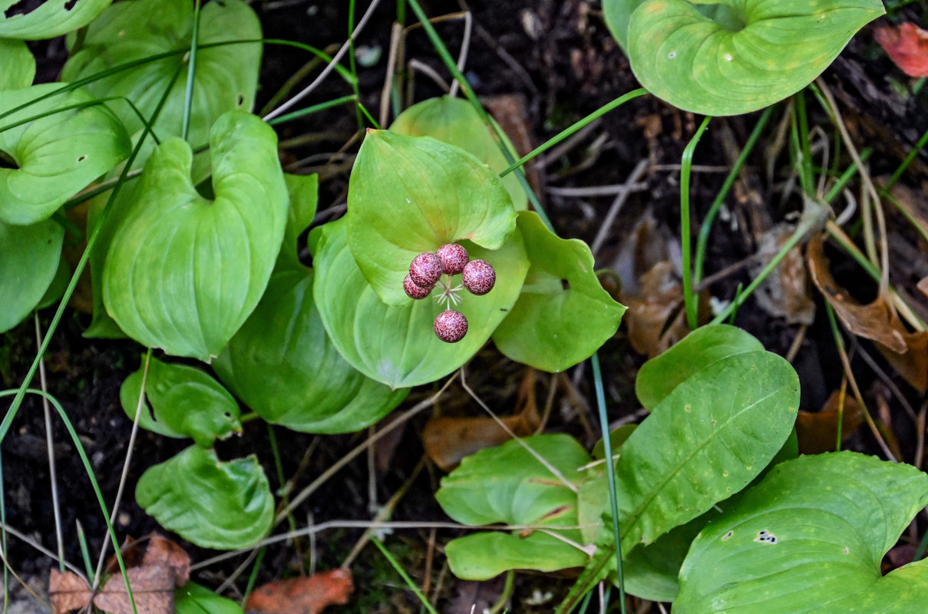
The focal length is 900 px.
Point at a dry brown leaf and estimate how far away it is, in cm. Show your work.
Position in the image: (479, 430)
Edges: (426, 453), (536, 404)
Apparent size = √((536 - 426)² + (453 - 404)²) = 120 px
Real size ≈ 2.9 cm
Depth = focal length · real size / apparent size = 900 · 2.9 / 120 = 21.8 cm
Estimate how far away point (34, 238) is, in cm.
18.7
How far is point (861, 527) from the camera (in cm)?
16.2
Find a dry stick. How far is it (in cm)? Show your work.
Position in the image: (49, 447)
Edges: (36, 311), (62, 564)
Apparent size = √((62 - 36)² + (564 - 311)²) = 254 px
Real size ≈ 5.6 cm
Depth = focal length · real size / apparent size = 900 · 5.6 / 254 = 19.8 cm
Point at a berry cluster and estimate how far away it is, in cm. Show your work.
Position in the image: (448, 296)
Edges: (445, 245), (453, 342)
Apparent size = √((453 - 445)² + (342 - 245)²) = 97 px
Real size ≈ 1.8 cm
Depth = focal length · real size / apparent size = 900 · 1.8 / 97 = 16.7 cm
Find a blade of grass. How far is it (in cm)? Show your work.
Position in the image: (686, 226)
Edges: (689, 329), (706, 116)
Apparent size = √((706 - 689)² + (329 - 116)²) = 214 px
Real size ≈ 4.4 cm
Depth = focal length · real size / apparent size = 900 · 4.4 / 214 = 18.5 cm
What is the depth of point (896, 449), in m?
0.21
